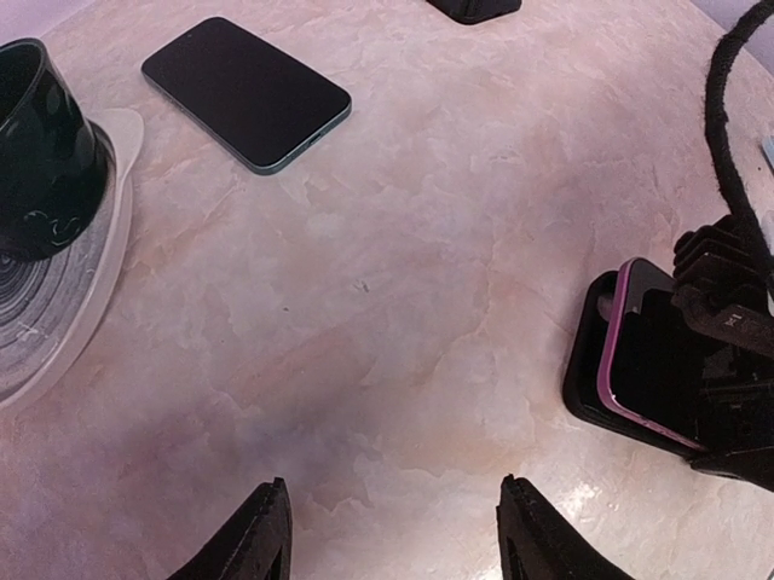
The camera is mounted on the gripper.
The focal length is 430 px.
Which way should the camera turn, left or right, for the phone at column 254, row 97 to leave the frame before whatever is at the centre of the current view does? right
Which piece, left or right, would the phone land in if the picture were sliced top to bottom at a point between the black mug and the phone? right
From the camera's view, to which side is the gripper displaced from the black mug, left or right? right
